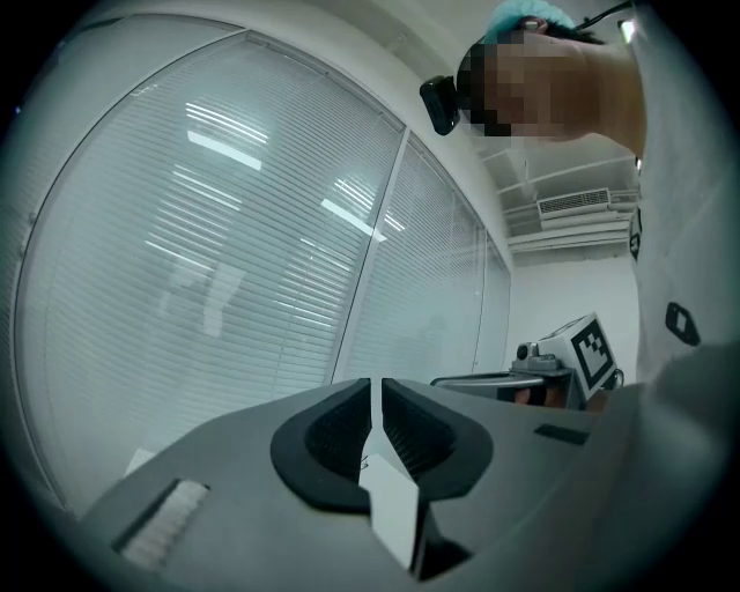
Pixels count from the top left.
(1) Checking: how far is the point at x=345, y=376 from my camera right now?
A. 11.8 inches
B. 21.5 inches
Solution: B. 21.5 inches
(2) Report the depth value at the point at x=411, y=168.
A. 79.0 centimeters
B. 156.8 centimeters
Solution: A. 79.0 centimeters
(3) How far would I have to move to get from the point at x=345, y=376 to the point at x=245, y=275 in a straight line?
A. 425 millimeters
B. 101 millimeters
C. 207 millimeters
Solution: A. 425 millimeters
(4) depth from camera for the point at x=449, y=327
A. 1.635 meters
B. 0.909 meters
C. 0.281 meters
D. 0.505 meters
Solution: B. 0.909 meters
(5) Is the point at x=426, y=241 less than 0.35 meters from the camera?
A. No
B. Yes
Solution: A. No
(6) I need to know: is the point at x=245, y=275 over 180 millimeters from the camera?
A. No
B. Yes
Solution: B. Yes
